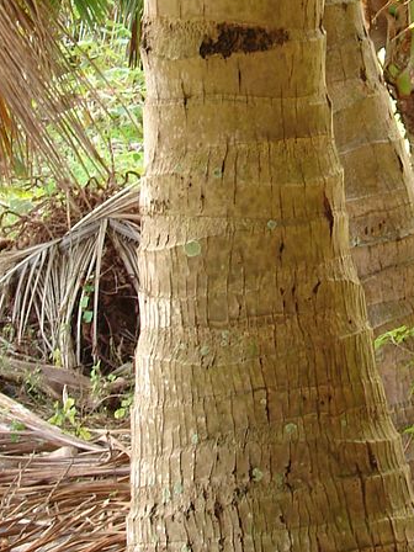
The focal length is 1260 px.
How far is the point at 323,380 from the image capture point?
1969mm

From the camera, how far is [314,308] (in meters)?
1.98

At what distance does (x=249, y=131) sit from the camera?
195cm

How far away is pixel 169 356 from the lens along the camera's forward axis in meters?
2.02

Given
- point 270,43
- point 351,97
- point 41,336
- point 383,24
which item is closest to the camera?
point 270,43

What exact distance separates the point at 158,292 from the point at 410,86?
1.79m

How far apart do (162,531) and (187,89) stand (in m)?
0.70

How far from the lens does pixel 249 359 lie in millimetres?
1953

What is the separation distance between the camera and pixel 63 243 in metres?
5.65

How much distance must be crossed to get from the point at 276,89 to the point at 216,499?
2.10 feet

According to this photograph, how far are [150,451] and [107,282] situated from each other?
348 centimetres

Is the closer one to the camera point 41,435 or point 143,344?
point 143,344

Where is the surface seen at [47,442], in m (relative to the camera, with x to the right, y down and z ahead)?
(-0.48, 0.50, 3.90)

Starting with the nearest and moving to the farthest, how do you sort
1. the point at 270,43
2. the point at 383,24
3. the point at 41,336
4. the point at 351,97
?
the point at 270,43, the point at 351,97, the point at 383,24, the point at 41,336

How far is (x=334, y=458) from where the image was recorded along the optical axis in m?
1.97

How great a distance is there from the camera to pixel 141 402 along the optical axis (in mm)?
2102

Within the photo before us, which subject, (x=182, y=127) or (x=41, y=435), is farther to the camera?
(x=41, y=435)

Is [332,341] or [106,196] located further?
[106,196]

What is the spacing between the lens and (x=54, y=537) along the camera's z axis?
301 centimetres

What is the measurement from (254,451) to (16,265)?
390 centimetres

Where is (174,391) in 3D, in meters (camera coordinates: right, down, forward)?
(-0.05, 0.18, 2.01)

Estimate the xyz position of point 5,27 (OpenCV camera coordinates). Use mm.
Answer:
(-639, -787, 3991)

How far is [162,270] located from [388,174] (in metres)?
0.91
